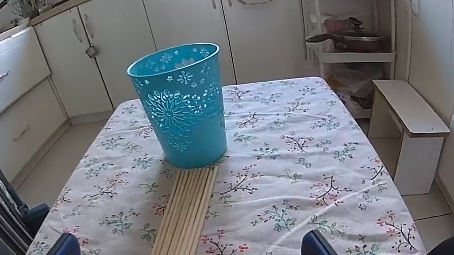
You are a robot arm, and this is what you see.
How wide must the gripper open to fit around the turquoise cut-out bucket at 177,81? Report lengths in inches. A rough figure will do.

4in wide.

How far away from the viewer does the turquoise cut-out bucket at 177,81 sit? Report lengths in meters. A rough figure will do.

Around 0.31m.

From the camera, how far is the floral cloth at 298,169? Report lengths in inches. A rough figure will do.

Depth: 14in.

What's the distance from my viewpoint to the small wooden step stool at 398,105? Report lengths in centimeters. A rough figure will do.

Approximately 68cm.

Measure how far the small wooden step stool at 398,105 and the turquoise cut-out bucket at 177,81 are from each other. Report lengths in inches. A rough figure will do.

Straight line: 31in.

